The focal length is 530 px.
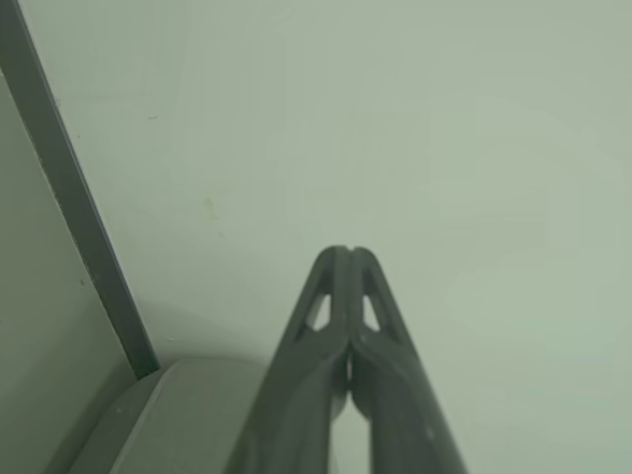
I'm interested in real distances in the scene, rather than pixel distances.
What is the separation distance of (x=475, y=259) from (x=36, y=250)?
22.90 inches

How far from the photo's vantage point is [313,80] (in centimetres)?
58.3

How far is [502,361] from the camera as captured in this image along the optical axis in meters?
0.739

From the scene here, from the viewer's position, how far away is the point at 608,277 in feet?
2.128

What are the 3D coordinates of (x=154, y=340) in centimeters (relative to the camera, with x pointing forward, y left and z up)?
(81.1, 24.6, -15.8)

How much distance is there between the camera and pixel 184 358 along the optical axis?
821 mm

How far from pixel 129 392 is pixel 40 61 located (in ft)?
1.601

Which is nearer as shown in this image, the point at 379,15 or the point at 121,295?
the point at 379,15

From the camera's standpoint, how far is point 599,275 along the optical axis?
649 mm

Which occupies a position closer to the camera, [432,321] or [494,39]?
[494,39]

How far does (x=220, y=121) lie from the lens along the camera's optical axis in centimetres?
62.0

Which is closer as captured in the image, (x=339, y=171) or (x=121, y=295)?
(x=339, y=171)

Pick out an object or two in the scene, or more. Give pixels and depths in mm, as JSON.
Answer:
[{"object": "pale wall", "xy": [618, 105], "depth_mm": 547}]

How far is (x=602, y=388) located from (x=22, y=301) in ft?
2.625

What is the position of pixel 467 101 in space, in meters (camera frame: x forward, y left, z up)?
(0.573, -0.168, 0.150)

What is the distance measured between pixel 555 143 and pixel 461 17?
177mm

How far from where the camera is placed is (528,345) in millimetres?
719

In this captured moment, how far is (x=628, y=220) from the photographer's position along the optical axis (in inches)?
23.98
